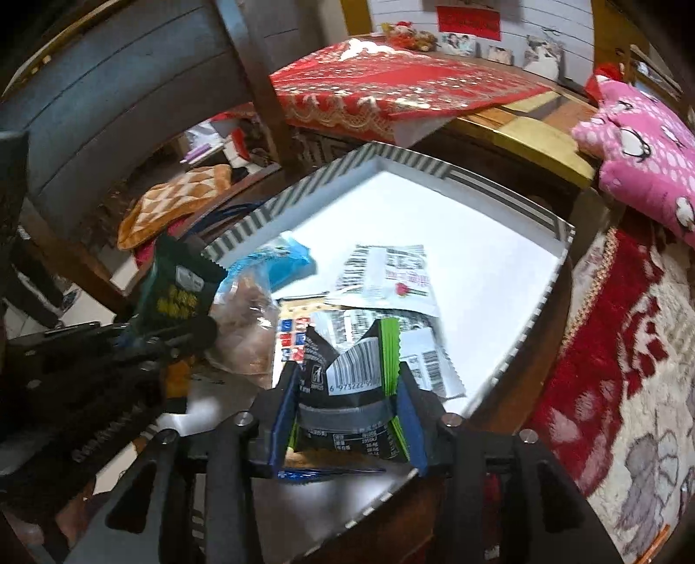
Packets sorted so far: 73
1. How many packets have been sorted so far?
73 packets
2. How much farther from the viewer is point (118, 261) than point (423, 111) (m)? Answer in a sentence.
The difference in camera distance, point (118, 261) minus point (423, 111), is 0.825 meters.
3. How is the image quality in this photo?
Somewhat soft and grainy
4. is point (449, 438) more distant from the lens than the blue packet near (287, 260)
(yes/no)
No
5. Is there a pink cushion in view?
Yes, there is a pink patterned cushion on the right.
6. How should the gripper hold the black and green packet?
Grip it gently across its middle so the wrapper doesn't tear and the contents aren't crushed.
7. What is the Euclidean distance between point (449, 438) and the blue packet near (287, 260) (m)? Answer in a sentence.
The blue packet near (287, 260) lies at a distance from point (449, 438) of about 0.169 meters.
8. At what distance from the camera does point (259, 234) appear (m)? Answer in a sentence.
The camera is separated from point (259, 234) by 0.233 meters.
